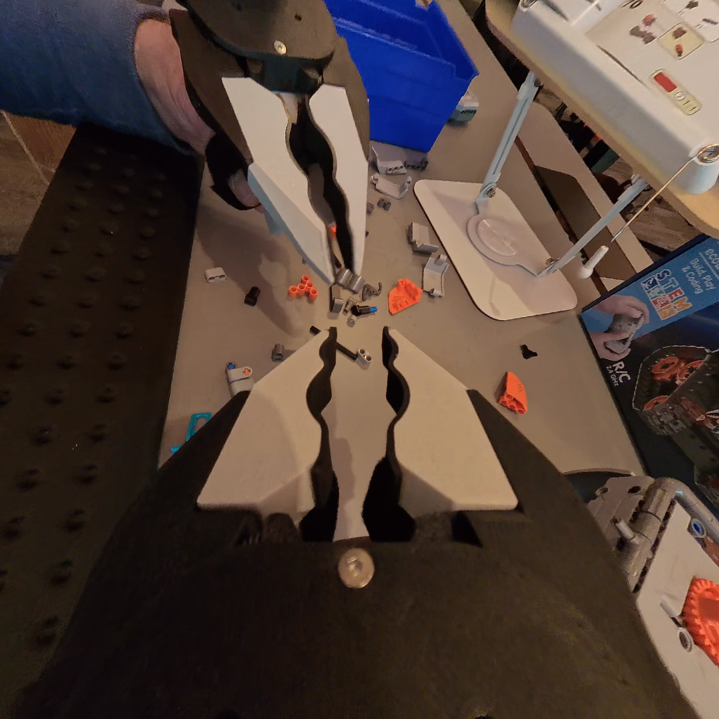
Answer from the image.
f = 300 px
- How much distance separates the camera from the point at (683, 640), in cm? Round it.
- 11 cm
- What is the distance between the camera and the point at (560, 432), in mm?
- 286 mm
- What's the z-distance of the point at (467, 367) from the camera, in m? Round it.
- 0.29 m
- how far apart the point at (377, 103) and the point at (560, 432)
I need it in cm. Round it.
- 44 cm
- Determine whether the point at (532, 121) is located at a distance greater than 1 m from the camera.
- nope
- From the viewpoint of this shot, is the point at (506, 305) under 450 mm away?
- yep
